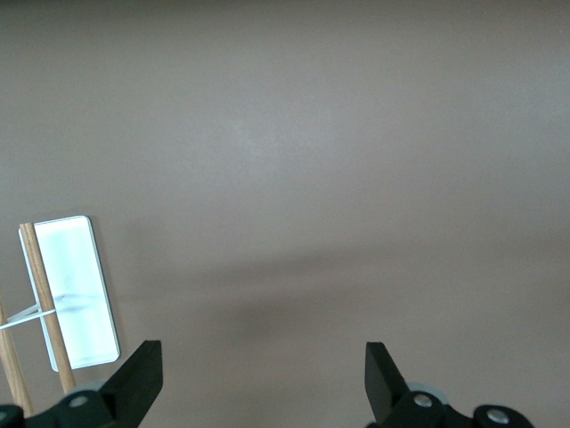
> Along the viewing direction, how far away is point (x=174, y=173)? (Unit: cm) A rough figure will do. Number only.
54
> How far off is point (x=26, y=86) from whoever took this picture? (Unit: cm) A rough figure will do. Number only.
52
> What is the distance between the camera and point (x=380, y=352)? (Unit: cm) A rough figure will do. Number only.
14
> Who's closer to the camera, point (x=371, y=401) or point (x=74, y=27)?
point (x=371, y=401)
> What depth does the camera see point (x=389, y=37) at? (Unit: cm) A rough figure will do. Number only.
53
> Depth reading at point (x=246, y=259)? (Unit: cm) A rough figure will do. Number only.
56
